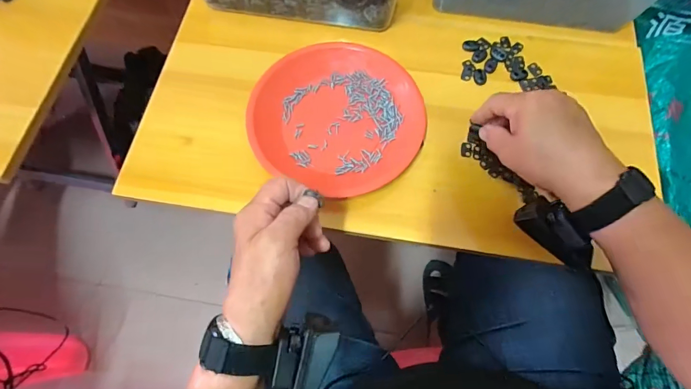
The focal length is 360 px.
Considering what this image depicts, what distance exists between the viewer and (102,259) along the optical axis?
2.885 feet

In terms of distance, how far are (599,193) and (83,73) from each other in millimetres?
850

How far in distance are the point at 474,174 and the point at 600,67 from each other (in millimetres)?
225

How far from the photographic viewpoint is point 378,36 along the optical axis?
0.47m

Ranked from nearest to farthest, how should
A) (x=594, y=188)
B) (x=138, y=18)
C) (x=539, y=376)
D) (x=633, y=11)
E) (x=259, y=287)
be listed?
1. (x=259, y=287)
2. (x=594, y=188)
3. (x=539, y=376)
4. (x=633, y=11)
5. (x=138, y=18)

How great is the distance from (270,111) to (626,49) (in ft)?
1.49

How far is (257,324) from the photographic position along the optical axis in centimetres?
25.4

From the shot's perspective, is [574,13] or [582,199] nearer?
[582,199]

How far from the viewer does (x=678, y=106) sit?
2.057ft

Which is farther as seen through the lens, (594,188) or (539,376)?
(539,376)

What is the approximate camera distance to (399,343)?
0.80m

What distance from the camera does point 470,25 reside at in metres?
0.48

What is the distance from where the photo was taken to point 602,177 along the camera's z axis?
27.9 cm

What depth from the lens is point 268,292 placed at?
0.824ft

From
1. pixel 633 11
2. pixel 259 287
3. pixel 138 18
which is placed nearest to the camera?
pixel 259 287

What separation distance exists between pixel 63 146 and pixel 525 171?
3.376ft

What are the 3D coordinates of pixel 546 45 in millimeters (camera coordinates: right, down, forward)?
(259, -192, 469)

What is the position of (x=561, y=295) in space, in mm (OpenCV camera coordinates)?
(232, 109, 391)

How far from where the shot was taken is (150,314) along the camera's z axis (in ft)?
2.79

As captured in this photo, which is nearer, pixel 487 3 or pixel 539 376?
pixel 539 376

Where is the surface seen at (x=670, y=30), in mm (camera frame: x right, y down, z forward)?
(619, -312, 692)

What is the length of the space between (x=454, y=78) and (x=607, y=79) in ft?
0.61

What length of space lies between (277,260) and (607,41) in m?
0.51
